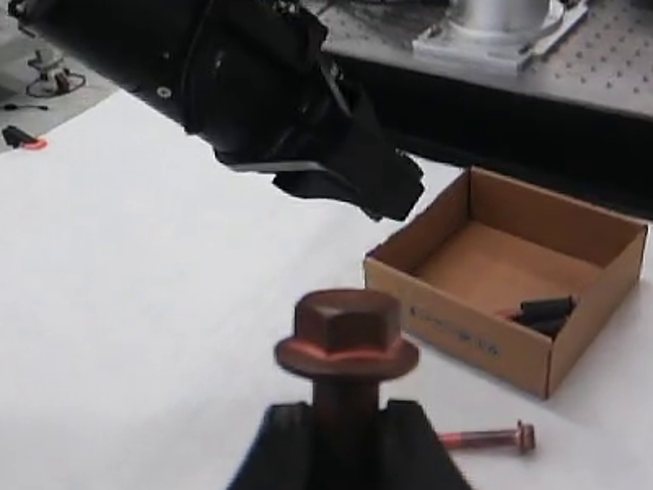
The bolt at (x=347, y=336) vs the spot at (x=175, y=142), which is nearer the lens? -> bolt at (x=347, y=336)
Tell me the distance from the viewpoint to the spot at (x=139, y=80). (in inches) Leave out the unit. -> 13.5
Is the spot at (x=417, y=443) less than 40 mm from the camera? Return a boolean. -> false
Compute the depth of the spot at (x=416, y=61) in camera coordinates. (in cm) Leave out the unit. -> 81.4
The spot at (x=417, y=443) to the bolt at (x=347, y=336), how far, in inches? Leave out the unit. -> 0.6
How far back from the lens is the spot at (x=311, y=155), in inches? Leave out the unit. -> 14.3
